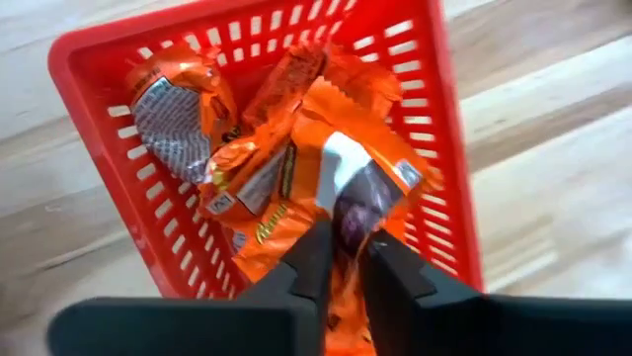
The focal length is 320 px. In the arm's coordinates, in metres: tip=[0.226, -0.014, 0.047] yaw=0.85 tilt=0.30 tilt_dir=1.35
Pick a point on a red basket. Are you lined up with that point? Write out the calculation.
Red basket: at (434, 148)
Spot straight below the gripper: (307, 194)
Error right in the image ≈ 0.035 m
Error up in the image ≈ 0.028 m
Image right, in the arm's axes = (cos(yaw), sin(yaw)) = (cos(0.85), sin(0.85)) = (0.660, 0.751)
Image up, in the arm's axes = (-sin(yaw), cos(yaw)) = (-0.751, 0.660)
Move = error right · image right + error up · image up = 0.035 · (0.660, 0.751) + 0.028 · (-0.751, 0.660) = (0.002, 0.045) m
Goal = tip + move = (0.226, -0.014) + (0.002, 0.045) = (0.228, 0.031) m
Length of the move = √(0.002² + 0.045²) = 0.045 m
Lined up (within 0.02 m)? 0.045 ≥ 0.02, so no
